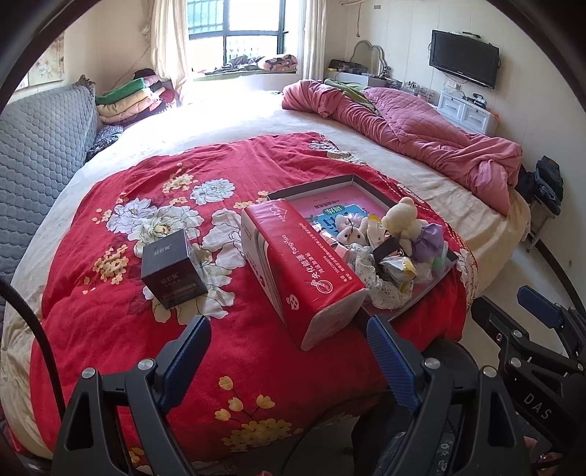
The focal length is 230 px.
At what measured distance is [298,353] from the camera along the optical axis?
0.249 m

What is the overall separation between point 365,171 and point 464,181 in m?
0.412

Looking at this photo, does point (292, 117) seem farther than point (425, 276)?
Yes

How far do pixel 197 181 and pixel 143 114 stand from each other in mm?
1497

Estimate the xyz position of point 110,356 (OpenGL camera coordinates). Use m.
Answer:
(-0.252, -0.140, -0.215)

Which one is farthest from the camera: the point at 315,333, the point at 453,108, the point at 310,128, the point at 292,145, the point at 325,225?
the point at 453,108

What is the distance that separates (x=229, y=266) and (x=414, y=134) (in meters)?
0.810

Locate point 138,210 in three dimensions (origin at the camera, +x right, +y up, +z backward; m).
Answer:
(-0.364, 0.109, -0.442)

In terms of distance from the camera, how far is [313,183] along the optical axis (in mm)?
451

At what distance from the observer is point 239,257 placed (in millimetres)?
341

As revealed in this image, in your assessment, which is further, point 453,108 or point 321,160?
point 453,108

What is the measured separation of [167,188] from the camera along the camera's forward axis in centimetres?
49.3

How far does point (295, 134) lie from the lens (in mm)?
729

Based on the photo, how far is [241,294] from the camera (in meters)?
0.303

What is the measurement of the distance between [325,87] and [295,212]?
102.8 centimetres

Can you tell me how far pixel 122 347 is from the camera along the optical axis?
0.231 metres

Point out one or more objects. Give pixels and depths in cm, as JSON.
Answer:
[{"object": "red tissue pack", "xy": [304, 264], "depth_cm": 23.1}, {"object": "red floral blanket", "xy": [147, 234], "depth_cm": 37.4}, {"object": "black box", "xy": [172, 271], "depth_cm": 26.0}]

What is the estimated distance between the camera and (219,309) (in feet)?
0.950
